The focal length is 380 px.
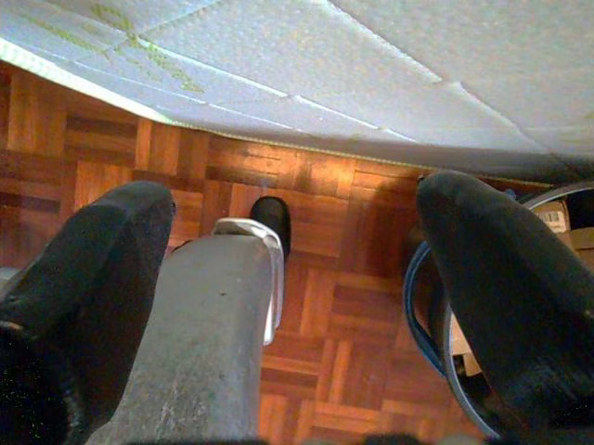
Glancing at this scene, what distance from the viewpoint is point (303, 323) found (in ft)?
2.189

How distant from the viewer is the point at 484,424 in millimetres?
368

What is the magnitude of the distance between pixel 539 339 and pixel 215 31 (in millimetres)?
171

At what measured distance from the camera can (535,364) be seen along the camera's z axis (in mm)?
63

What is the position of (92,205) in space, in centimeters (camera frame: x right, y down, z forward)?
(-4.2, -0.2, 7.6)

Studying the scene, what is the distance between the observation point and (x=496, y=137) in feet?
0.995

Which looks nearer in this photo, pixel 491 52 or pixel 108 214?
pixel 108 214

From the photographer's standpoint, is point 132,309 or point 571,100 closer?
point 132,309

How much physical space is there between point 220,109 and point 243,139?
22.8cm

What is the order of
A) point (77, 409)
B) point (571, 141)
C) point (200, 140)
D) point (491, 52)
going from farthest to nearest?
point (200, 140), point (571, 141), point (491, 52), point (77, 409)

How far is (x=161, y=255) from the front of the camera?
0.094 m

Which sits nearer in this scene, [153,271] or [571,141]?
[153,271]

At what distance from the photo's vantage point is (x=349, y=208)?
0.634 metres

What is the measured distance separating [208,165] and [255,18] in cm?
48.9

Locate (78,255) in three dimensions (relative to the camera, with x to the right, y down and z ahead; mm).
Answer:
(-37, 6, 63)

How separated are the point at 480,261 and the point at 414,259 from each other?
14.52 inches

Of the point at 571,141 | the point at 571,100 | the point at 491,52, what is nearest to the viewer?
the point at 491,52

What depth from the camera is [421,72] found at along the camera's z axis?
0.183 metres

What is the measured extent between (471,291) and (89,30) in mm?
226

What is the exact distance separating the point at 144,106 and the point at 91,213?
467 millimetres

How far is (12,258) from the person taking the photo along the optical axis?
0.654m

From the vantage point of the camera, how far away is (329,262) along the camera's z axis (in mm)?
649

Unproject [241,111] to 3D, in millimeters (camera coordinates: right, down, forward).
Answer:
(-54, -106, 374)
